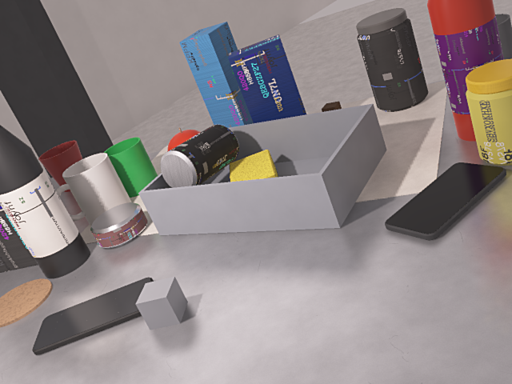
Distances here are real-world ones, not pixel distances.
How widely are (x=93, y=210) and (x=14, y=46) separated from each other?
159.5 centimetres

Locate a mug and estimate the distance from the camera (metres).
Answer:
(132, 165), 1.041 metres

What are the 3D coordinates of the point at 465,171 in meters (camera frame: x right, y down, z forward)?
(0.253, -0.025, 0.707)

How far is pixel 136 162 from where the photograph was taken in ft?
3.423

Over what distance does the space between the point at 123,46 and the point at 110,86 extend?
318 millimetres

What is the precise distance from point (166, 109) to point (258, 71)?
3.557 meters

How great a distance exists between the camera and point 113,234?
0.885 metres

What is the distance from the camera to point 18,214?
2.737 feet

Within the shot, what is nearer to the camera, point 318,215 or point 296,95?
point 318,215

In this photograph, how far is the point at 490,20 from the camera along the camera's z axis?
2.345 feet

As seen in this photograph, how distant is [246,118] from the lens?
1045 millimetres

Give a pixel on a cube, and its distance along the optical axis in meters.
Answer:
[162,303], 0.646 meters

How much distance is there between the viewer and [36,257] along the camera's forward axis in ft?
2.857

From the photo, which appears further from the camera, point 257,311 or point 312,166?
point 312,166

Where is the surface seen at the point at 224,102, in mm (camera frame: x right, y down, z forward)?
(-56, -159, 1029)

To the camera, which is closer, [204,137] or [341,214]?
[341,214]

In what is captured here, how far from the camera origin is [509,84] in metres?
0.651

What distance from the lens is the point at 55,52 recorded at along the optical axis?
2356mm

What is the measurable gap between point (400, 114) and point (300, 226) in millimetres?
330
